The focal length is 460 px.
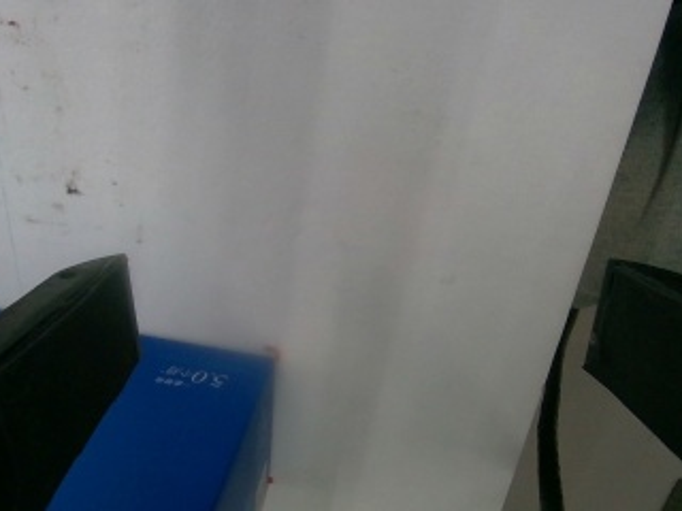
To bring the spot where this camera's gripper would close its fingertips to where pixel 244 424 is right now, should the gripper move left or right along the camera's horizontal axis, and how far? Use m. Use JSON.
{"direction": "left", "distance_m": 0.048}

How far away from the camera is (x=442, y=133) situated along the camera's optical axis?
0.673ft

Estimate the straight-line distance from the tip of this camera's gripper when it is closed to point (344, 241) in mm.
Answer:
114

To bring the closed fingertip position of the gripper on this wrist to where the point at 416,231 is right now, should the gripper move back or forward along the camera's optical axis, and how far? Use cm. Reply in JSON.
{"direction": "forward", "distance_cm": 10.8}

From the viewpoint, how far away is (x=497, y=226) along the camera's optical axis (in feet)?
0.713

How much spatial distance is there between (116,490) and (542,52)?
238 millimetres

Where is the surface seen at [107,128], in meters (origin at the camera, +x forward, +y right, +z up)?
(0.216, -0.113, 0.062)

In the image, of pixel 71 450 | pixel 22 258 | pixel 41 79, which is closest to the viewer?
pixel 71 450

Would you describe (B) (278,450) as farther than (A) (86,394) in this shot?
Yes

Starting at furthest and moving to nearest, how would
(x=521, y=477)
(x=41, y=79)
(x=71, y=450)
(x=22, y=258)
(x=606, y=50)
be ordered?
(x=521, y=477) → (x=22, y=258) → (x=41, y=79) → (x=606, y=50) → (x=71, y=450)

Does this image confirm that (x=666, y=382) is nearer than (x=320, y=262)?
Yes

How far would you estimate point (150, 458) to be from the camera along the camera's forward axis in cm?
18.0

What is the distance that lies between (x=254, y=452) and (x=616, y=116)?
0.223 m

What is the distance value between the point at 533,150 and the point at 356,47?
0.289 ft

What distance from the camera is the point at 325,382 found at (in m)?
0.255

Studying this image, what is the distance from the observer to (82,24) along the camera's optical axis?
201 millimetres

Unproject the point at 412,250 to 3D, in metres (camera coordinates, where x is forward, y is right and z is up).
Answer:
(0.225, 0.034, 0.003)

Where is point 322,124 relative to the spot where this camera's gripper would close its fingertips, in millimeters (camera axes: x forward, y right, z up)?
(95, -12, 66)

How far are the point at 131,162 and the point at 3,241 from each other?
0.094m

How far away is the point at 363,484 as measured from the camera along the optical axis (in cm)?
27.8

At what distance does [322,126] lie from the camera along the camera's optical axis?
20.8 cm

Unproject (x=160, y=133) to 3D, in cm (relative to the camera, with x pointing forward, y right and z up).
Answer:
(21.5, -8.6, 5.8)

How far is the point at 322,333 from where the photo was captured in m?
0.245

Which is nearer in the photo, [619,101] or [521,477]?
[619,101]

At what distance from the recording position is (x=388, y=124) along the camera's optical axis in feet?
0.674

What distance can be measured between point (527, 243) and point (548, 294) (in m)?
0.029
